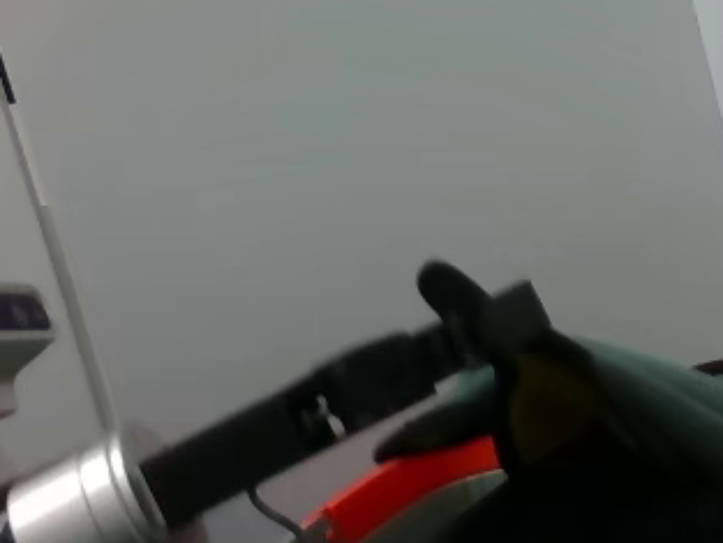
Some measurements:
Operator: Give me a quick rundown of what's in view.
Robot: A long black part with a silver cylindrical end runs diagonally across the lower part of the frame, with a dark, blurry gripper-like shape and some green material at the right. A curved red-orange piece shows behind it at the bottom, and part of a white object with a dark panel is at the left edge. The rest is a plain pale grey background.
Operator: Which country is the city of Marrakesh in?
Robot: Morocco
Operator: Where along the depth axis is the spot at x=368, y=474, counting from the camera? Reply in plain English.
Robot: About 28.4 in from the camera.
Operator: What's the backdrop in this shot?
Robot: It's mostly a plain, pale grey surface that looks like a wall or panel.
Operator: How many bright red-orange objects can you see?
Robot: There's one, a curved red-orange piece at the bottom of the frame.
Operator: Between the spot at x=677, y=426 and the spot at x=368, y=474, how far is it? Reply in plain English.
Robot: My estimate is 9.1 in.
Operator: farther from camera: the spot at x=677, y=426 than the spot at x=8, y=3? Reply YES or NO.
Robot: NO
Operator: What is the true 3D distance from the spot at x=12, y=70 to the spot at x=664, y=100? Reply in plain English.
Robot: It's about 14.2 in.
